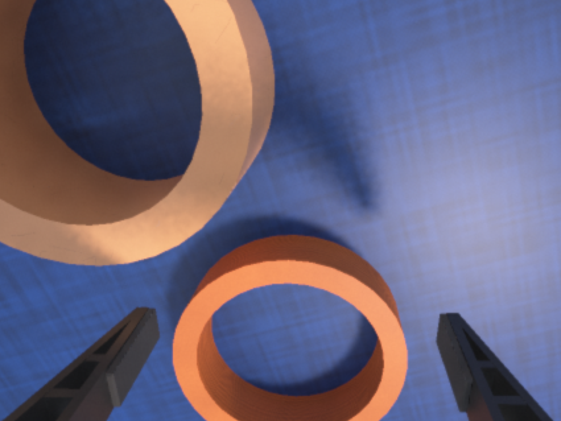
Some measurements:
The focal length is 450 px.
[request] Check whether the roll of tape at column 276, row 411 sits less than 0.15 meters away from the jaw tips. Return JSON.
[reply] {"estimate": true}
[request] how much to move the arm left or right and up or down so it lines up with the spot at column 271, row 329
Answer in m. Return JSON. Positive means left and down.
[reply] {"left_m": 0.018, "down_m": 0.042}
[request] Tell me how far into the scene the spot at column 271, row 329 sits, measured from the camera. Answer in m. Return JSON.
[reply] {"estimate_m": 0.204}
